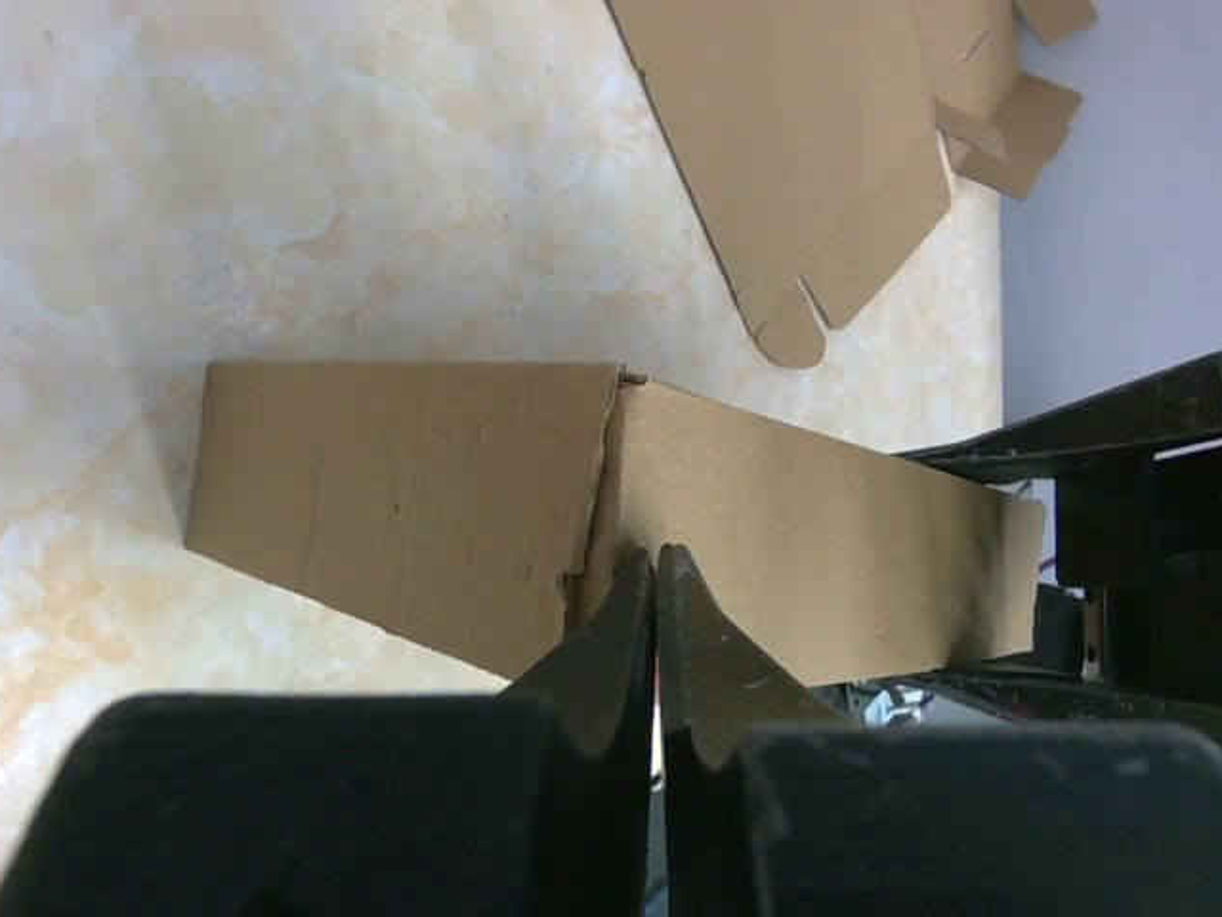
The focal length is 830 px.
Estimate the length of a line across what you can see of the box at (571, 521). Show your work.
Actual size ~ 29.5 cm
Opposite edges: (192, 514), (1039, 530)
Size in the image = sqrt((1039 - 192)**2 + (530 - 514)**2) = 847 px
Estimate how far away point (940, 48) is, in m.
0.62
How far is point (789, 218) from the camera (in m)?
0.49
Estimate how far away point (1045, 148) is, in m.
0.68
